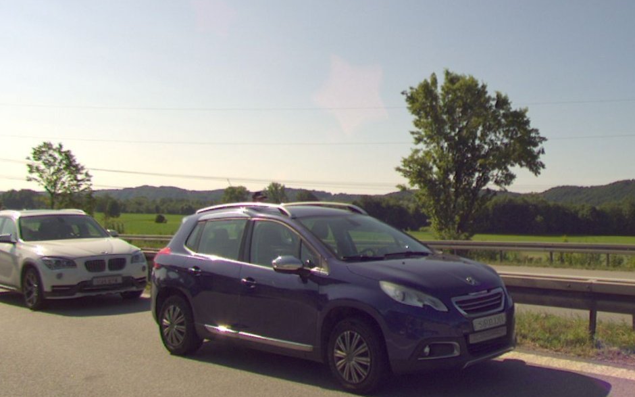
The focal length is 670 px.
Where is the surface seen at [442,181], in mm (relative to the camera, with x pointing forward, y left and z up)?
(29334, -5582, 727)

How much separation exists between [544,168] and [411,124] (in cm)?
689

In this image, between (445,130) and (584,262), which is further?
(445,130)

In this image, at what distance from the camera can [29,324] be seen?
31.4 ft

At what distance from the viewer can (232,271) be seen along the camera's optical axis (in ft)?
21.2

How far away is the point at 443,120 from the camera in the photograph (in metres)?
29.6

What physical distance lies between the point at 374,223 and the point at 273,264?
157 cm

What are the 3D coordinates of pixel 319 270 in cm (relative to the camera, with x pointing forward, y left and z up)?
(574, -3, -59)

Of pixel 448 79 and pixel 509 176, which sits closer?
pixel 509 176

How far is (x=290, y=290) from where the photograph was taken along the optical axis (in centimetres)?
592

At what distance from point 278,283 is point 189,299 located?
1479 millimetres

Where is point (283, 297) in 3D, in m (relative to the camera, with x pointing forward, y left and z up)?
(5.96, 0.28, -0.84)

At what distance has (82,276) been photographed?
430 inches

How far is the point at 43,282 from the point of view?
10.8 meters

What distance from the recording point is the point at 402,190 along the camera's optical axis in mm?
30813

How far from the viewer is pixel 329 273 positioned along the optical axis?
5.66 metres

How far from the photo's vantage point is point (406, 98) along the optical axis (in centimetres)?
3153

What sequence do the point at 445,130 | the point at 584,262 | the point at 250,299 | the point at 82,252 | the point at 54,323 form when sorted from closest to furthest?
the point at 250,299 < the point at 54,323 < the point at 82,252 < the point at 584,262 < the point at 445,130

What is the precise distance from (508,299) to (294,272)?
6.23 ft

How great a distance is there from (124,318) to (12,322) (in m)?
1.54

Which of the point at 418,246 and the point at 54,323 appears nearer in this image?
the point at 418,246

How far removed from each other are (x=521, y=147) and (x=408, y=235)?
23085 mm

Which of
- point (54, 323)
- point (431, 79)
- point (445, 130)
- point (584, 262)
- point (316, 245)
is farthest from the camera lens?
point (445, 130)
